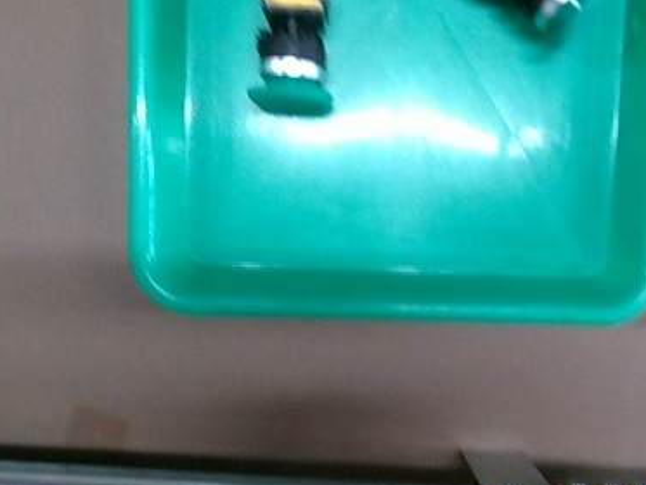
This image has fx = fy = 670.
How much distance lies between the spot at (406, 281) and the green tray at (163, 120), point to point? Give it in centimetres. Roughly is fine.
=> It comes to 14cm.
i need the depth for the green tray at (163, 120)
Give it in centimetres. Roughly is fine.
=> It's 32cm away.
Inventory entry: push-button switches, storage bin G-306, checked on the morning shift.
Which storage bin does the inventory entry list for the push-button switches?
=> The push-button switches are listed in storage bin G-306.
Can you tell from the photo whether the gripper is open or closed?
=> No, it can't be told
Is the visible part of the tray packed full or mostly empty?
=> Mostly empty
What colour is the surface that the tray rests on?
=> Brownish grey
